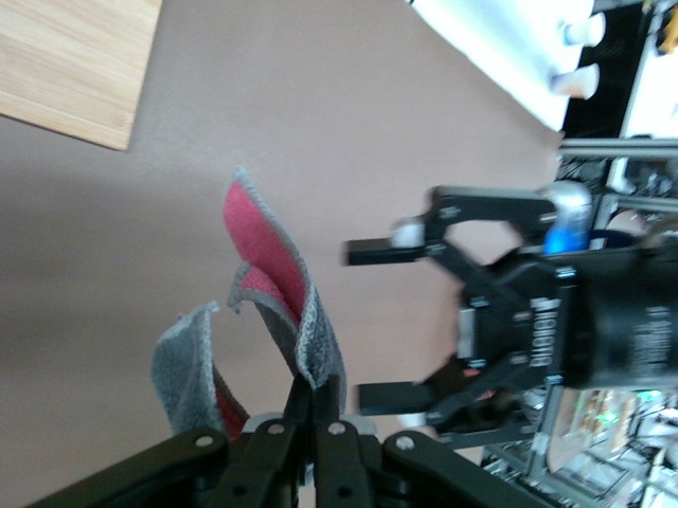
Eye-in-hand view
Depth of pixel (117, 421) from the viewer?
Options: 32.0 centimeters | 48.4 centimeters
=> 48.4 centimeters
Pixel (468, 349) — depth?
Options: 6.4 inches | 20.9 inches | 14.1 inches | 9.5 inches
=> 9.5 inches
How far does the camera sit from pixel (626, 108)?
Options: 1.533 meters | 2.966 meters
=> 1.533 meters
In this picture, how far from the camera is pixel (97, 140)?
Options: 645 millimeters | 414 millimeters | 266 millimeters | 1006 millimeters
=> 414 millimeters
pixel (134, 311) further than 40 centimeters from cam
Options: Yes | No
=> Yes
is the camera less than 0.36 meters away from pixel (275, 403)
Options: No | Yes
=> No
